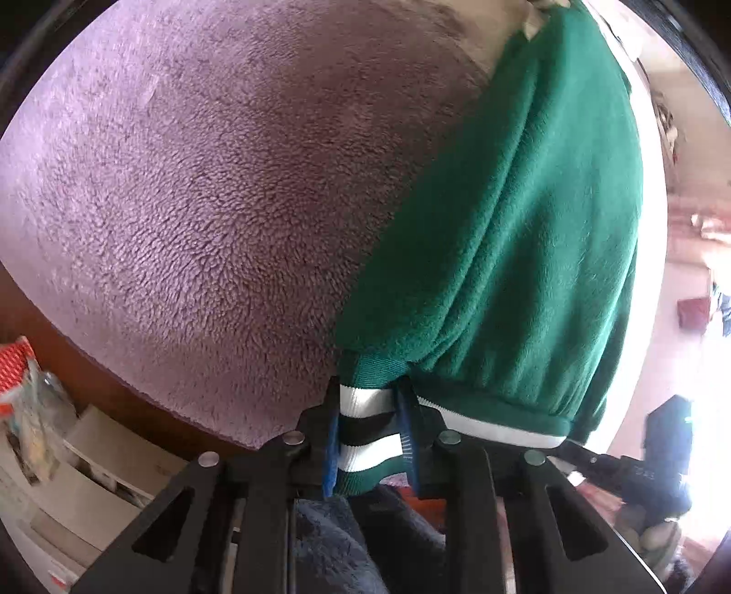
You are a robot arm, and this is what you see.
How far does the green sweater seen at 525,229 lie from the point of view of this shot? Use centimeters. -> That's 12.2 centimeters.
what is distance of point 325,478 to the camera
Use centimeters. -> The camera is 6.3 centimeters from point 325,478.
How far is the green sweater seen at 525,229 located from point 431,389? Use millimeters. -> Somewhere around 94 millimeters.
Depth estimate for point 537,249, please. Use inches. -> The depth is 4.9 inches.
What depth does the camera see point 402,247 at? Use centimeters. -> That's 11.3 centimeters.
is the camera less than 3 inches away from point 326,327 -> No
